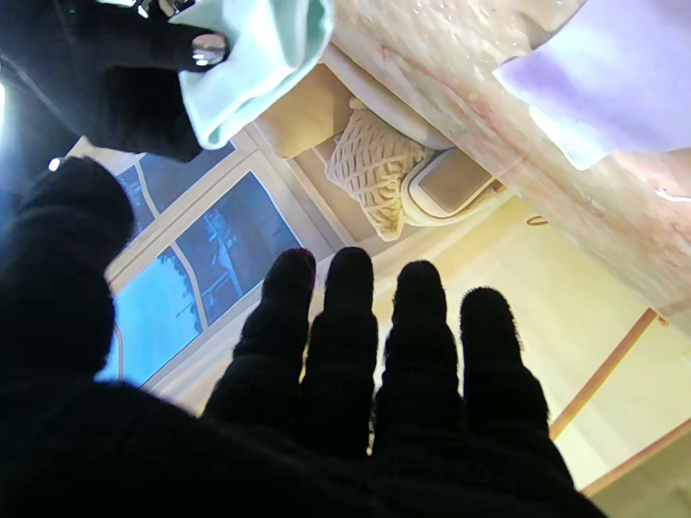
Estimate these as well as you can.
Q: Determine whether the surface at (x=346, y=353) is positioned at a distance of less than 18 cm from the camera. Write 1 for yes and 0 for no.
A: 1
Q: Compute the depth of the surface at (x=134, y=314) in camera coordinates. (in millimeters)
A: Close to 724 mm.
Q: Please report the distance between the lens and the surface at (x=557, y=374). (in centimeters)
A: I'd say 49.6 cm.
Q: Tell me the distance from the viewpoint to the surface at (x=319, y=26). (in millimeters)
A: Roughly 160 mm.
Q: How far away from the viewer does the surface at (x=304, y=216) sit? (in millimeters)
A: 670 mm.
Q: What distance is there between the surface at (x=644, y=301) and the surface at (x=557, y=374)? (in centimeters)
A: Around 12.8 cm, point to point.
